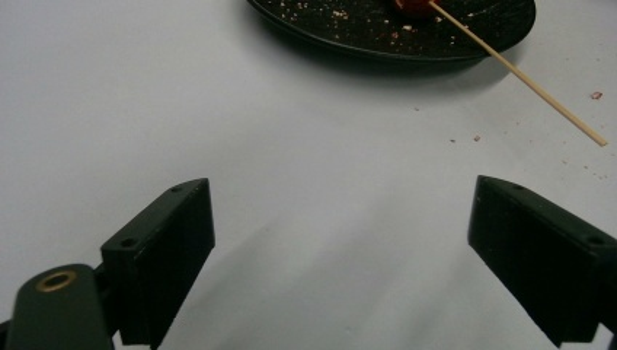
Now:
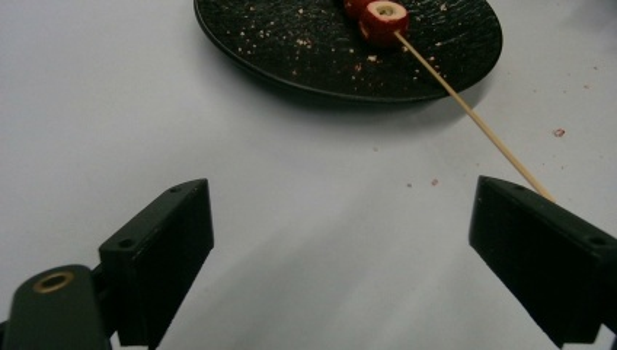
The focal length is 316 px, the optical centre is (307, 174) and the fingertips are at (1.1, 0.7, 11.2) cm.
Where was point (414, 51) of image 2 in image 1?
[450, 17]
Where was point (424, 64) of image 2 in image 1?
[461, 28]
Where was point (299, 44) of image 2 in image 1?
[335, 15]
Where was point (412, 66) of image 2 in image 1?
[447, 34]
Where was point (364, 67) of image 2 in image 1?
[401, 35]
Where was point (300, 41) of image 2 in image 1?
[336, 13]
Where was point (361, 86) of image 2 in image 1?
[402, 49]
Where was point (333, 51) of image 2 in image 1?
[369, 22]
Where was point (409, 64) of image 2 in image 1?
[444, 33]
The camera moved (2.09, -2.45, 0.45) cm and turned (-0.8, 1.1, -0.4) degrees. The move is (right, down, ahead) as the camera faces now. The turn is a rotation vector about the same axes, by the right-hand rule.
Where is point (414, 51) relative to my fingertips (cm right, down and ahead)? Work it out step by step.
In image 1: (450, 17)
Lens distortion: small
With the camera's turn undone = (450, 17) rotated by (0.8, -1.1, 0.4) degrees = (445, 14)
Disparity in y = 14 - 51 = -37 px
Pixels from centre = 14 - 174 = -160 px
Depth = (focal length * move down - pixels from centre * move ahead) / disparity = (316 * (-2.45) - (-160) * 0.45) / (-37) = (-774.2 - (-72)) / (-37) = -702.2 / (-37) = 19.0 cm
Right of the camera = (x - centre x) * depth / focal length = (414 - 307) * 19.0 / 316 = 6.4 cm
Down from the camera = (y - centre y) * depth / focal length = (51 - 174) * 19.0 / 316 = -7.4 cm
Offset = (right, down, depth) - fingertips = (6.4, -7.4, 19.0) - (1.1, 0.7, 11.2) = (5.3, -8.1, 7.8) cm
Between the fingers? no
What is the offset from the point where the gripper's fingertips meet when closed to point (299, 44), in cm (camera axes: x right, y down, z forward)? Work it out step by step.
In image 1: (335, 15)
Lens distortion: small
With the camera's turn undone = (335, 15) rotated by (0.8, -1.1, 0.4) degrees = (330, 10)
Disparity in y = 10 - 44 = -34 px
Pixels from centre = 10 - 174 = -164 px
Depth = (focal length * move down - pixels from centre * move ahead) / disparity = (316 * (-2.45) - (-164) * 0.45) / (-34) = (-774.2 - (-73.8)) / (-34) = -700.4 / (-34) = 20.6 cm
Right of the camera = (x - centre x) * depth / focal length = (299 - 307) * 20.6 / 316 = -0.5 cm
Down from the camera = (y - centre y) * depth / focal length = (44 - 174) * 20.6 / 316 = -8.5 cm
Offset = (right, down, depth) - fingertips = (-0.5, -8.5, 20.6) - (1.1, 0.7, 11.2) = (-1.6, -9.2, 9.4) cm
Between the fingers? no
